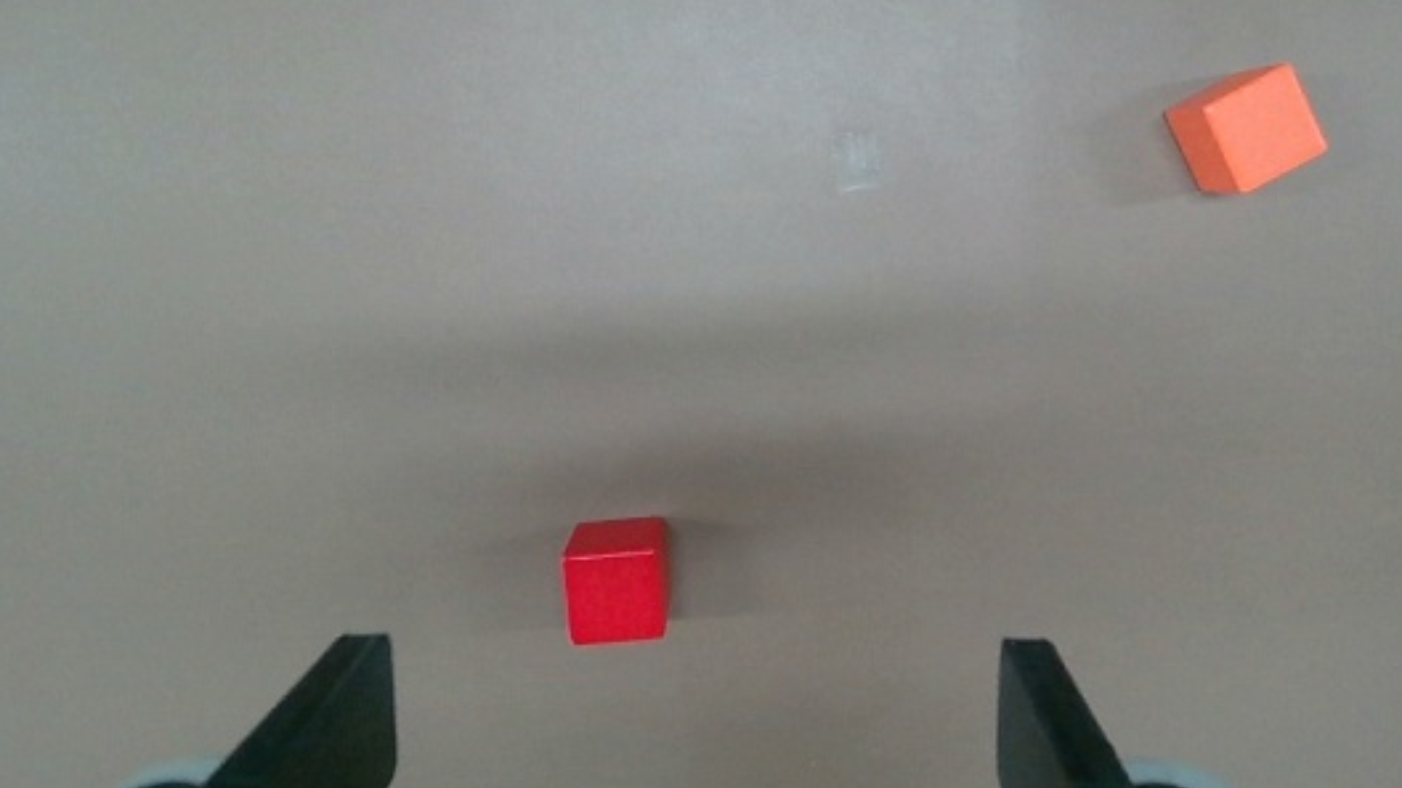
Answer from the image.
Operator: If the orange cube located at (1244,131) were moved slightly rightward in the frame, would it get farther from the red block located at (617,555) in the image?
Robot: Yes
Operator: If a box is put right beside the orange cube located at (1244,131) on its right-hand side in the picture, is it horizontally closer to the red block located at (617,555) than the orange cube located at (1244,131) is?
Robot: No
